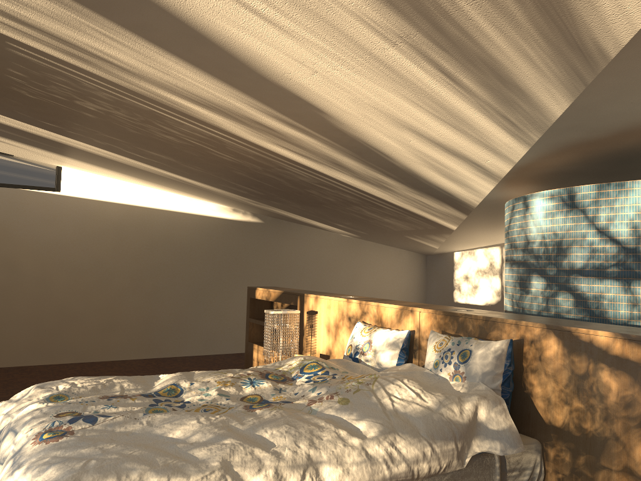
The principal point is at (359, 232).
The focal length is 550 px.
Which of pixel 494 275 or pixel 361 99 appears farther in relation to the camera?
pixel 494 275

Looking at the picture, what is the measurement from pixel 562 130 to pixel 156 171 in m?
4.33

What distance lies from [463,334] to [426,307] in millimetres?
411

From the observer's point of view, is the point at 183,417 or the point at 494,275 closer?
the point at 183,417

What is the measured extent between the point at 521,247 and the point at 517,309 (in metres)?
0.43

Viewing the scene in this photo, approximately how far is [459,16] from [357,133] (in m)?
1.57

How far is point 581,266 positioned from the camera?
328cm

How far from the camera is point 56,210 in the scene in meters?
6.40

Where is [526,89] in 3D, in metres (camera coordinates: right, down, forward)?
(0.78, -0.67, 2.58)

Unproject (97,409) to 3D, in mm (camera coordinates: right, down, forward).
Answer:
(-1068, 726, 2261)

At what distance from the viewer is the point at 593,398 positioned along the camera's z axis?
227cm

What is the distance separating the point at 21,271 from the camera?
6197mm

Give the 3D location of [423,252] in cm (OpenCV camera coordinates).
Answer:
(104, 33, 896)

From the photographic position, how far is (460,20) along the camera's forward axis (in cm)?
210

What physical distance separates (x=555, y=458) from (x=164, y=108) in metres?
3.12

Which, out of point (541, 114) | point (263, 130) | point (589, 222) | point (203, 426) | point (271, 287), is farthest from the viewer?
point (271, 287)

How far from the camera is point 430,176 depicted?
4337 mm

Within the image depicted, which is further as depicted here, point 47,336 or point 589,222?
point 47,336

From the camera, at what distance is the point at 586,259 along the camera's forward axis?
3.26 m

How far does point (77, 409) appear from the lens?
2.27 metres

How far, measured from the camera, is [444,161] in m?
3.91

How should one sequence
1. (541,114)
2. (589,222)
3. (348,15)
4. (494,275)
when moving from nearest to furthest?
(348,15)
(541,114)
(589,222)
(494,275)

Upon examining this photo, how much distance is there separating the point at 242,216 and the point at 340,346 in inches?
156
